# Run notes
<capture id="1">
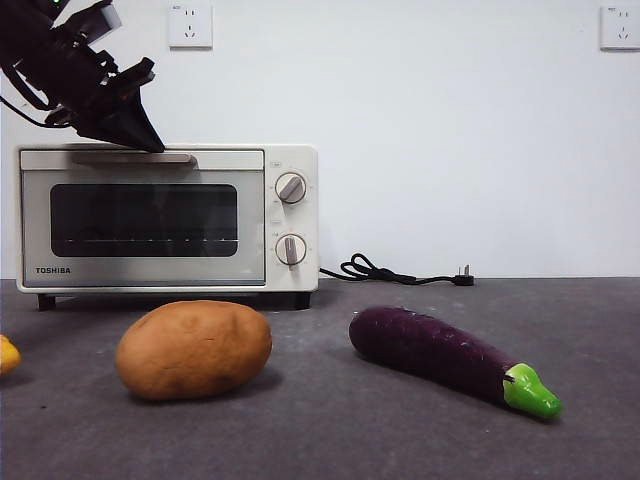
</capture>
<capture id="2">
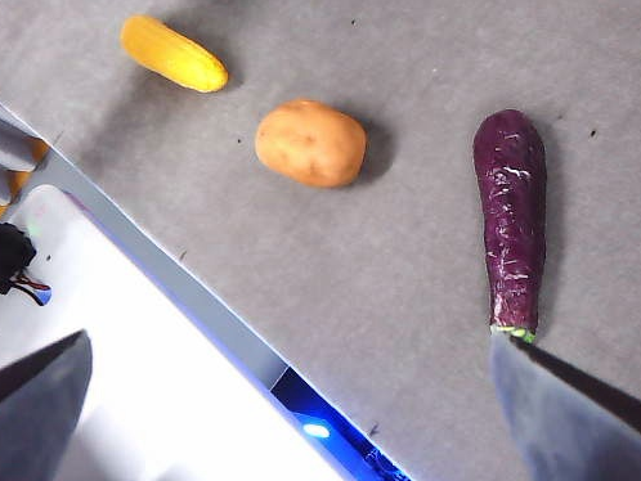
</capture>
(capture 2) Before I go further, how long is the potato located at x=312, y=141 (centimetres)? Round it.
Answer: about 9 cm
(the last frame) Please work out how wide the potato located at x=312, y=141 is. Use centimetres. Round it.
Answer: about 6 cm
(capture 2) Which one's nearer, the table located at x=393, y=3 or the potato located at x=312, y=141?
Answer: the potato
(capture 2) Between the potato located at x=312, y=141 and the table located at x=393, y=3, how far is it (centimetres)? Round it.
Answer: about 16 cm
